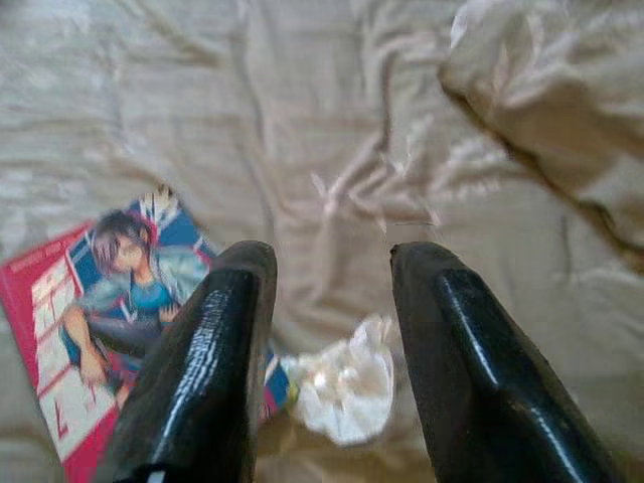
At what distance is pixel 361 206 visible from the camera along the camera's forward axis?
1.184 ft

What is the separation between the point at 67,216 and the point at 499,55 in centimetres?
41.7

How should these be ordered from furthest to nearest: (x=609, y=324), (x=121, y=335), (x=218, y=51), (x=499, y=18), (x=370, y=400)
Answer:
(x=218, y=51)
(x=499, y=18)
(x=609, y=324)
(x=121, y=335)
(x=370, y=400)

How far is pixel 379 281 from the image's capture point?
327mm

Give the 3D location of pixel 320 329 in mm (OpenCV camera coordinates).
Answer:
(-1, 68, 303)

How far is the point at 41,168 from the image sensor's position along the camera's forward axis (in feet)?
1.152

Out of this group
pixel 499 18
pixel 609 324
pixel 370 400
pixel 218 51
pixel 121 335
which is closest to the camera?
pixel 370 400

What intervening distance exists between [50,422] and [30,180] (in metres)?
0.206

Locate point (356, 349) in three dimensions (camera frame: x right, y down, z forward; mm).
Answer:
(22, 71, 257)

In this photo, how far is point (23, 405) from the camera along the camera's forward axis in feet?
0.851

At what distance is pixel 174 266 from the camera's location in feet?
0.995

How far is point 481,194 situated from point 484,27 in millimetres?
170

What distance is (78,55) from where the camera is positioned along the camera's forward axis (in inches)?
16.60

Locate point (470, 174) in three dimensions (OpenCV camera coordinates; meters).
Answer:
(0.145, -0.063, 0.393)

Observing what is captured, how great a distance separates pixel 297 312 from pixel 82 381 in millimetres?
150

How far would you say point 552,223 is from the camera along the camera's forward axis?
1.224ft

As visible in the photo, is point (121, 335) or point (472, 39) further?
point (472, 39)

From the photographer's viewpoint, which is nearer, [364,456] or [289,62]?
[364,456]

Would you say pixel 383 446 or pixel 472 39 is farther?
pixel 472 39

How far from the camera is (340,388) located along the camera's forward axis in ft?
0.830

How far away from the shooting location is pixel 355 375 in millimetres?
252

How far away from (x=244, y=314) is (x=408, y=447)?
25.2 centimetres

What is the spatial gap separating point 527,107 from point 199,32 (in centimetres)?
35.9
